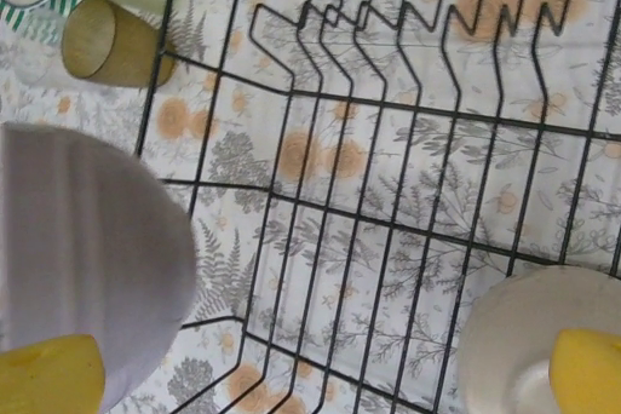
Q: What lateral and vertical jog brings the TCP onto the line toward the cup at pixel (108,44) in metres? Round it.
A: Left by 0.17 m / up by 0.01 m.
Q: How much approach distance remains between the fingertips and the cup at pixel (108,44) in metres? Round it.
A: 0.33 m.
